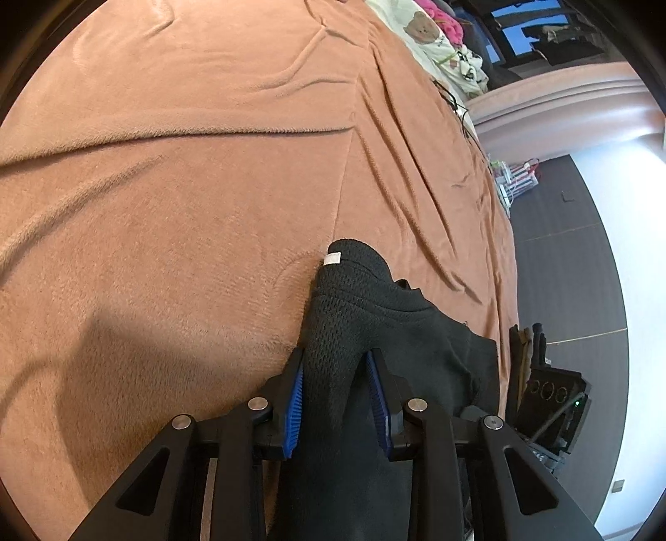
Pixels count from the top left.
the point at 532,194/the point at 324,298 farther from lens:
the point at 532,194
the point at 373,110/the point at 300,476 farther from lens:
the point at 373,110
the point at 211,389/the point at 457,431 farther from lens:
the point at 211,389
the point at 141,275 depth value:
3 inches
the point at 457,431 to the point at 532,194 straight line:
79 inches
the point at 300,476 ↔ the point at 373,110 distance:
12 inches
